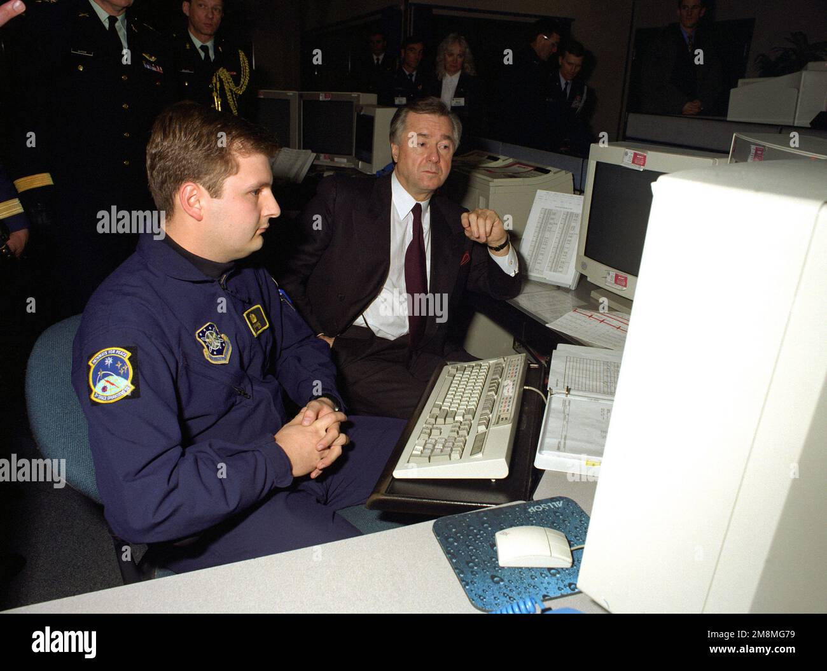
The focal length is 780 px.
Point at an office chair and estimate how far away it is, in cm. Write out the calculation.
Position in the image: (75, 444)
Edges: (25, 391), (366, 533)
Size in pixels = sqrt((366 - 25)**2 + (533 - 391)**2) = 369 px
True size ~ 67.4 cm
Distance from the camera = focal length * true size / size in pixels = 780 * 67.4 / 369 = 142.5 cm
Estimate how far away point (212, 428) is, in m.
1.614
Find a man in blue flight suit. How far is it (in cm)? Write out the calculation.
Position in the image: (214, 370)
Edges: (174, 106), (244, 556)
Size in pixels = sqrt((244 - 174)**2 + (556 - 106)**2) = 455 px
True size ~ 90.8 cm
Distance from the camera = focal length * true size / size in pixels = 780 * 90.8 / 455 = 155.7 cm
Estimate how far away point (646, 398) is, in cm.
100.4
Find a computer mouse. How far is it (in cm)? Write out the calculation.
Position in the image: (532, 548)
Edges: (496, 543), (570, 552)
Size in pixels = sqrt((570 - 496)**2 + (552 - 543)**2) = 75 px
True size ~ 11.5 cm
Distance from the camera = focal length * true size / size in pixels = 780 * 11.5 / 75 = 119.6 cm
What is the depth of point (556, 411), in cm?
150.6
